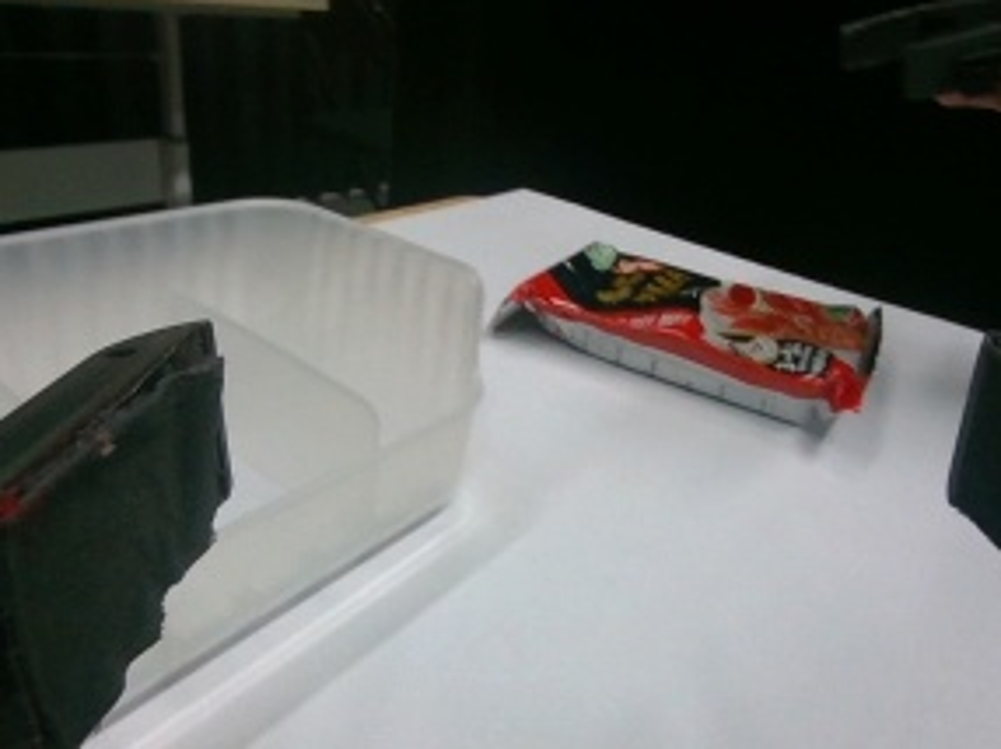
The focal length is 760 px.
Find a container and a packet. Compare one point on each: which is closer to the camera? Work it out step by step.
Container: pixel (299, 386), depth: about 27.4 cm
Packet: pixel (694, 330), depth: about 42.3 cm
Depths: 27.4 < 42.3
Closer to the camera: container
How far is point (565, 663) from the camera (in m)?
0.245
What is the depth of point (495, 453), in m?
0.347
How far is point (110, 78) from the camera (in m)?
1.775
